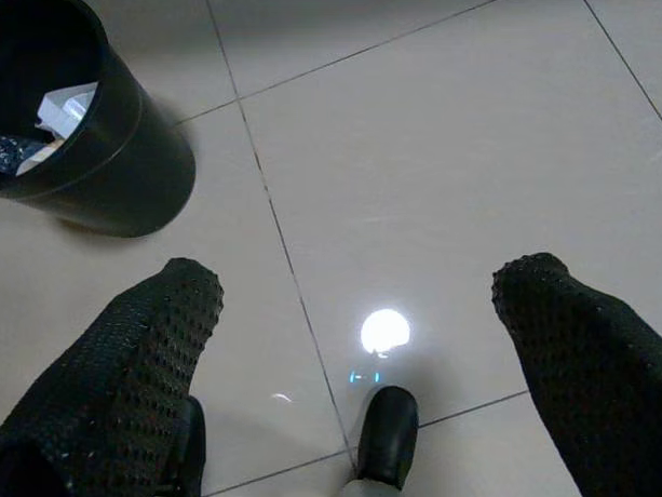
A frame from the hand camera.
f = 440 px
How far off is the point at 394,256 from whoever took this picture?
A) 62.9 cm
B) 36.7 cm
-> A
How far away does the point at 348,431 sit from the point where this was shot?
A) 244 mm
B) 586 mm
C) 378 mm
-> B
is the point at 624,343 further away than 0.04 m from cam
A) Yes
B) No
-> A
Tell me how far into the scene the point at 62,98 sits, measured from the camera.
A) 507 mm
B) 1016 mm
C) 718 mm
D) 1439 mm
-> A
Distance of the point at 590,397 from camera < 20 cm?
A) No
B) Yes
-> B
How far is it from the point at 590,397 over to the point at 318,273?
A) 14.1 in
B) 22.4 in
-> B
